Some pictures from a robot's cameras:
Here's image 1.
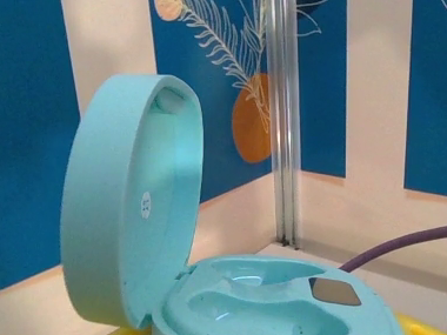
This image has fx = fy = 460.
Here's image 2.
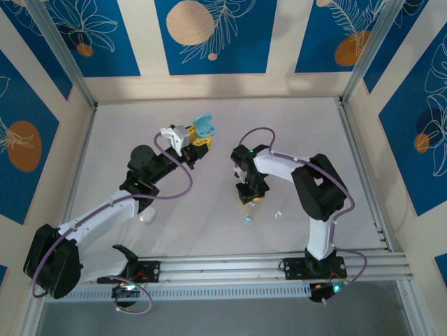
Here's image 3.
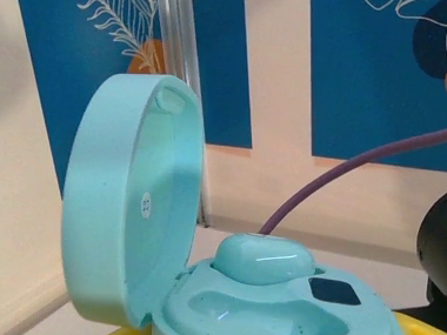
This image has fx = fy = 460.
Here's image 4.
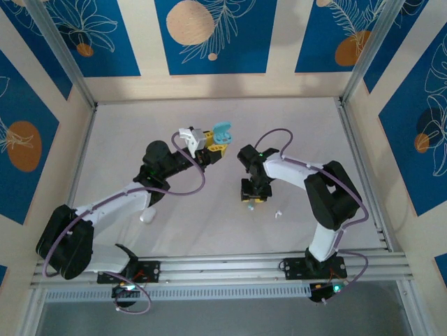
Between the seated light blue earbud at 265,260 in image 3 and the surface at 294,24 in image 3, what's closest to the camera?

seated light blue earbud at 265,260 in image 3

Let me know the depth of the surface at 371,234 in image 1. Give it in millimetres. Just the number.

821

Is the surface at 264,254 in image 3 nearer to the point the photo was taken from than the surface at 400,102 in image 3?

yes

